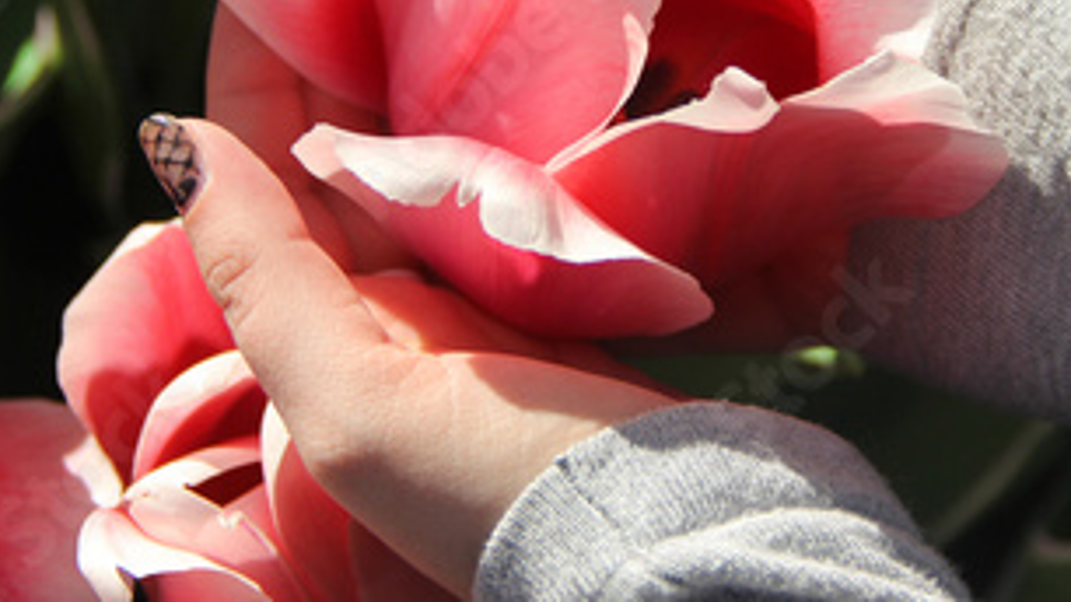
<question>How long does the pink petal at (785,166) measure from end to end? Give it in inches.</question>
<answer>That's around 3.5 in.</answer>
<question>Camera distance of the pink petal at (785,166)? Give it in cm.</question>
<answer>It's about 60.6 cm away.</answer>
